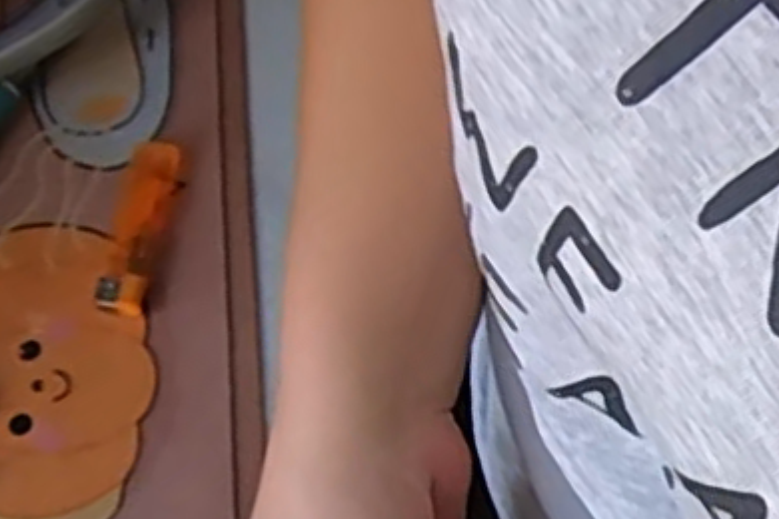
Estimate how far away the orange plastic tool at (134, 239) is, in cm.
52.5
